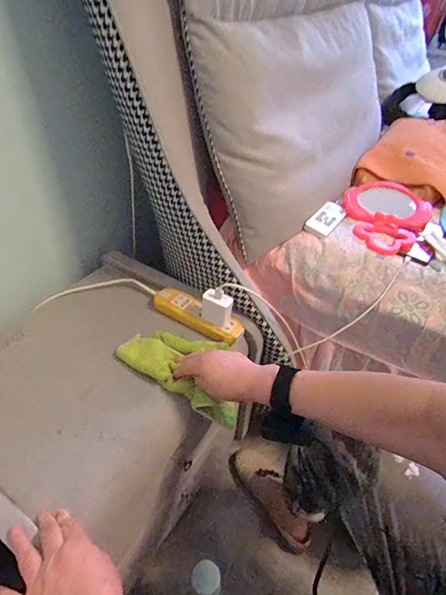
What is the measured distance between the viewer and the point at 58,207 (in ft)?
2.382

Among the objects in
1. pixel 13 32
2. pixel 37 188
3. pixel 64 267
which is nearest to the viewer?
pixel 13 32

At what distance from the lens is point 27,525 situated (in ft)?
1.403

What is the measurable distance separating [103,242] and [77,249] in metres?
0.054

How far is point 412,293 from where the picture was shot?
70.3cm

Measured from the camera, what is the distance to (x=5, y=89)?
0.585m

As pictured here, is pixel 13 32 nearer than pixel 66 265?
Yes

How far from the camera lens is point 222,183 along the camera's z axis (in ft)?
2.298

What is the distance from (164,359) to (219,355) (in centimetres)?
11.1

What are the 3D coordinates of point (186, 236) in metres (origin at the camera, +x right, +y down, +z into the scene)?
(-0.064, -0.109, 0.663)

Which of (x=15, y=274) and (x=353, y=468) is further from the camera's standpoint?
(x=15, y=274)

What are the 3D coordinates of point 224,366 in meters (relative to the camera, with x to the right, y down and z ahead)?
(0.002, 0.098, 0.525)

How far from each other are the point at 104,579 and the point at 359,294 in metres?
0.596

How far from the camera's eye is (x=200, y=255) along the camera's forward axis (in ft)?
2.214

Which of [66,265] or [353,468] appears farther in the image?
[66,265]

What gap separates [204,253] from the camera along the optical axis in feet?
2.186

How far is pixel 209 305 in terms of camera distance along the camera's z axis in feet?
2.196

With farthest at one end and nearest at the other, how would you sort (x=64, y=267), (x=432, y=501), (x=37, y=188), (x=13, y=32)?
(x=64, y=267), (x=37, y=188), (x=13, y=32), (x=432, y=501)

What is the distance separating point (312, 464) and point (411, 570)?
0.165 meters

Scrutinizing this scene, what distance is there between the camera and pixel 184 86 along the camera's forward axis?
61.3cm

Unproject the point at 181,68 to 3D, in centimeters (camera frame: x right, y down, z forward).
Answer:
(-6.7, -37.2, 60.2)

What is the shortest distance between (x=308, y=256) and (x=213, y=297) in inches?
9.59

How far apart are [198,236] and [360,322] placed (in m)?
0.362
